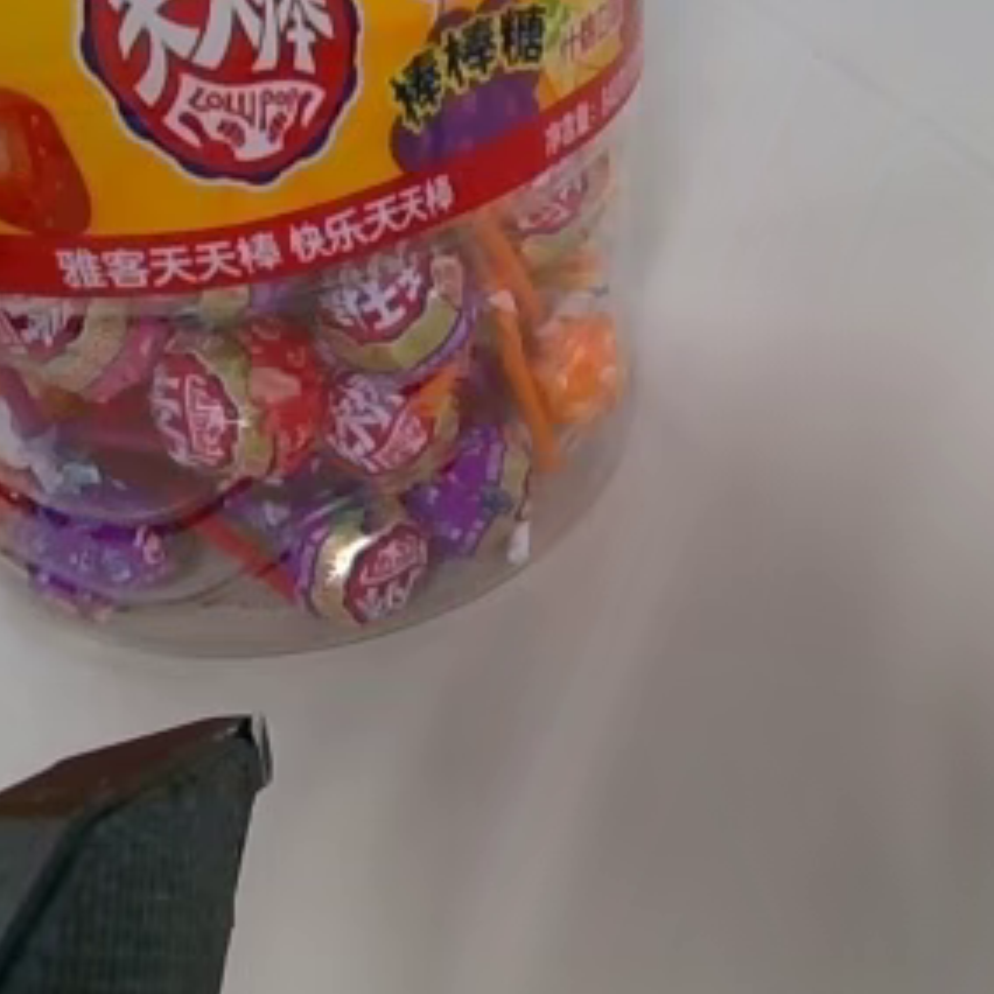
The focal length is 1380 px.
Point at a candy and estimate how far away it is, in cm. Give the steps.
Location: (236, 397)
Edges: (152, 397), (323, 397)
Apparent size = 323 - 152 = 171 px
True size: about 2.4 cm
Distance from the camera = focal length * true size / apparent size = 1380 * 2.4 / 171 = 19.4 cm
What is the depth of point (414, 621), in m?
0.241
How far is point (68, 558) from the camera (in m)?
0.233
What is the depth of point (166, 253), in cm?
17.4
